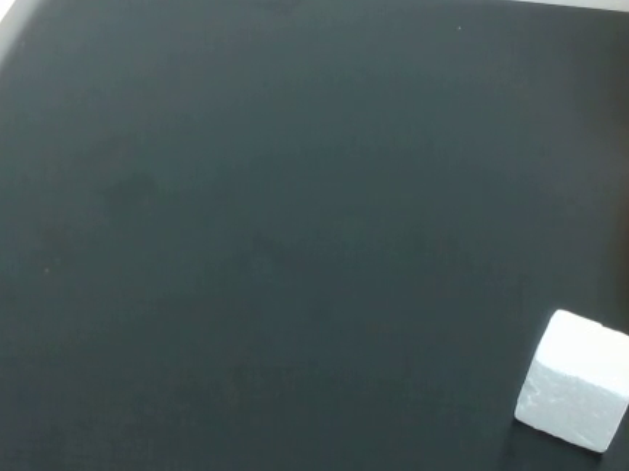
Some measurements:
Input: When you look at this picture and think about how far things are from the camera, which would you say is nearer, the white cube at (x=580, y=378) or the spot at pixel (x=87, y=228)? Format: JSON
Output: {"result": "white cube at (x=580, y=378)"}
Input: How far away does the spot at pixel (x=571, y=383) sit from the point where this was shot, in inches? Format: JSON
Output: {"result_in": 12.5}
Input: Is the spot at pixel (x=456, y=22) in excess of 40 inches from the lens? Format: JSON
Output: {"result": false}
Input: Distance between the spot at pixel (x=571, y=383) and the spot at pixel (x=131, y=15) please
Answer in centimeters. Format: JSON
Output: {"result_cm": 38.3}
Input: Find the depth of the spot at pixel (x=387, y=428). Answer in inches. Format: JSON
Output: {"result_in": 13.3}
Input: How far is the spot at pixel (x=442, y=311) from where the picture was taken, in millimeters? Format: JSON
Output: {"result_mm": 385}
